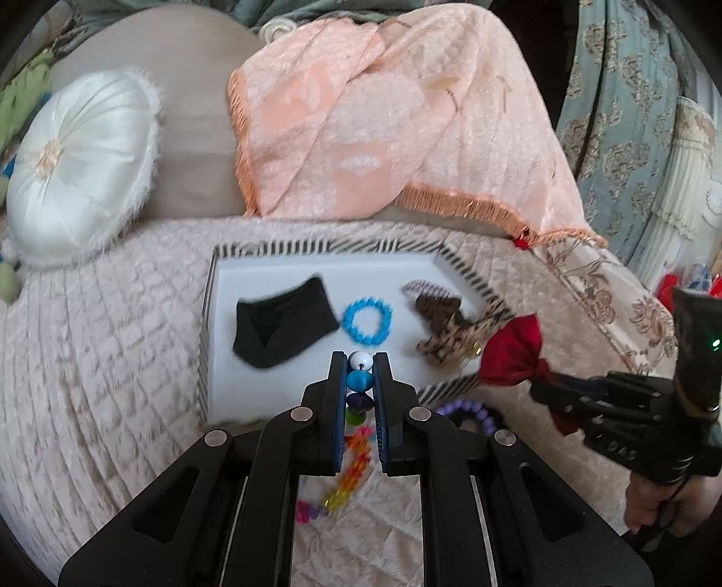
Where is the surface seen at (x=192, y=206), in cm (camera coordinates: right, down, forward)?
(-32.2, -17.7, 45.7)

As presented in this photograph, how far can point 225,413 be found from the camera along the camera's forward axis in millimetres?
185

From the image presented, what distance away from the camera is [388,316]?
298mm

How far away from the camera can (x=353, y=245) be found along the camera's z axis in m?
0.365

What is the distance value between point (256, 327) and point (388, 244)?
23.6cm

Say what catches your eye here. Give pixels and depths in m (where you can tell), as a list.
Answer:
- striped tray [325, 247]: 0.353 m
- multicoloured bead necklace [360, 382]

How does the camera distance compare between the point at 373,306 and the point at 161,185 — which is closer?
the point at 373,306

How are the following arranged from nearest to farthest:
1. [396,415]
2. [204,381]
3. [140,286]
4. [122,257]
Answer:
[396,415], [204,381], [140,286], [122,257]

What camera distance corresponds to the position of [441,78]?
42.7 cm

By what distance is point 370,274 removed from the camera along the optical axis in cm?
36.4

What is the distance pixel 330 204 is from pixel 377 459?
41.3 centimetres

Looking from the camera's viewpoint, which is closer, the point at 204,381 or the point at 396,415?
the point at 396,415

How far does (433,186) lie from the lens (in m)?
0.484

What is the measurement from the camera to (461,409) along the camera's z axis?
0.699ft

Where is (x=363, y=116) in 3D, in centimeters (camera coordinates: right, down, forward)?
(1.1, -31.9, 41.9)

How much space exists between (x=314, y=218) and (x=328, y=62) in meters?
0.303

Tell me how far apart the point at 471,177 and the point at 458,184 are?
0.037 m

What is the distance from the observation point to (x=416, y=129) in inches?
16.83
